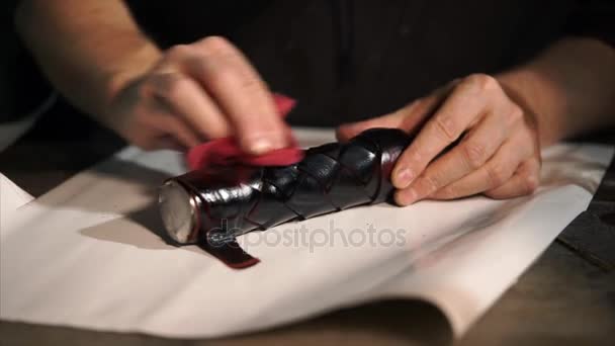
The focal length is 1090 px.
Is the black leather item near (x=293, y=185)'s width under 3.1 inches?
Yes

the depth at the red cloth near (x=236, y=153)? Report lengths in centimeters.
About 66.9 centimeters

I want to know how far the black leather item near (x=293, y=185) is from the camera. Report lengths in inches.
About 27.2 inches

